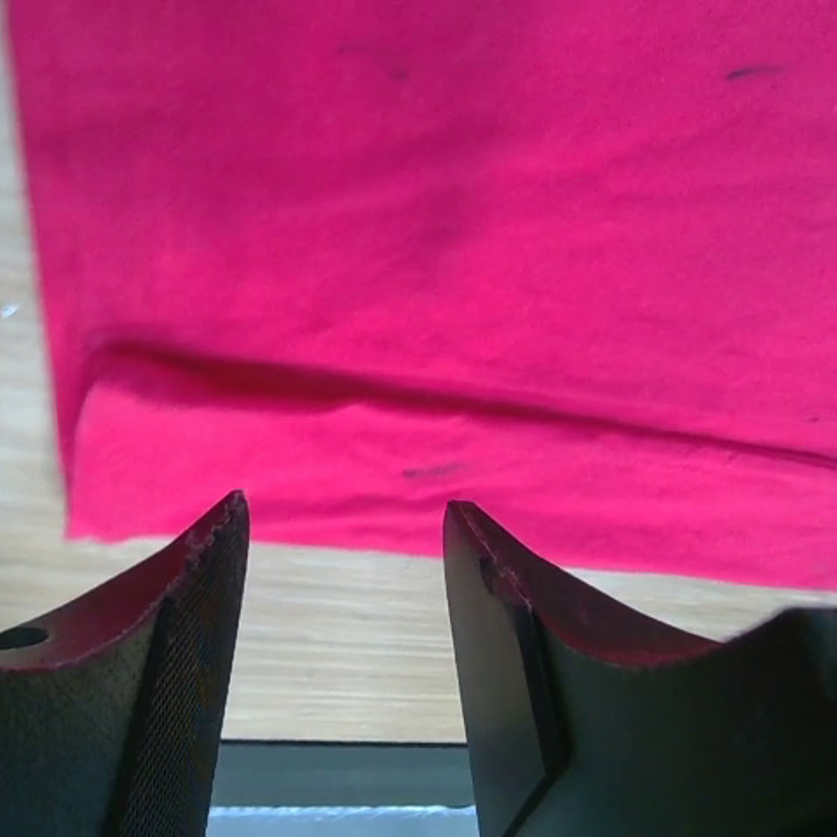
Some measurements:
Quick one: lateral offset from the jaws to the cloth at (567, 265)? In centimetres, please.
Answer:
5.8 cm right
From the tips of the fingers, how far forward along the approach axis is the cloth at (567, 265)? In centimetres, please.
Answer:
6.7 cm
